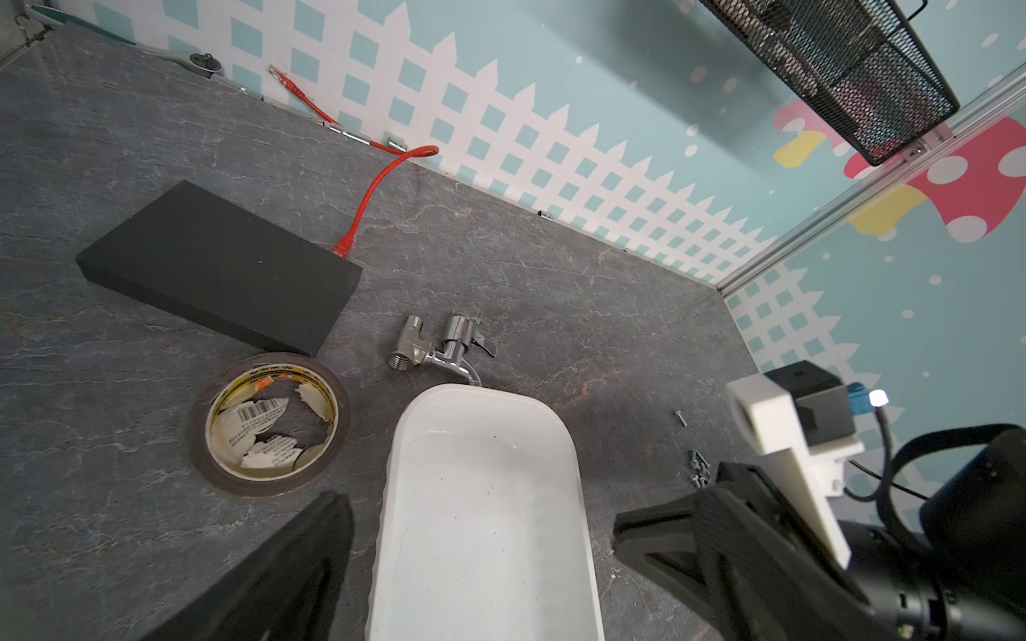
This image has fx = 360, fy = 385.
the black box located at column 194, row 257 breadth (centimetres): 10.3
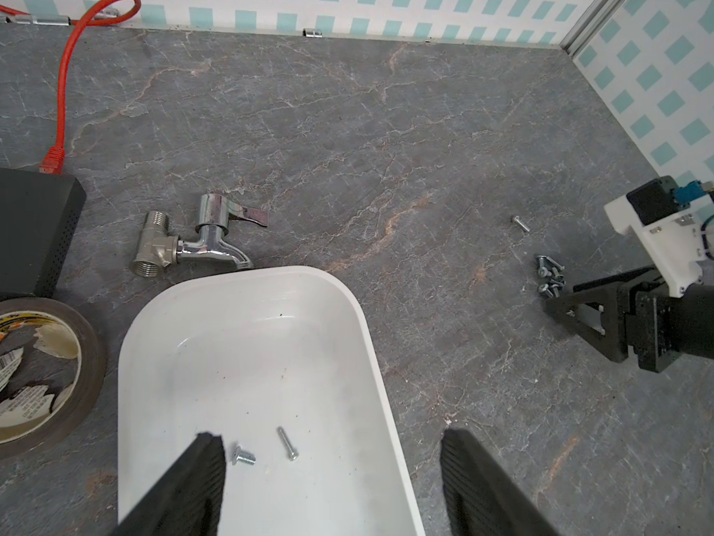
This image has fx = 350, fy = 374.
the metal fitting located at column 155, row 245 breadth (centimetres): 3.2
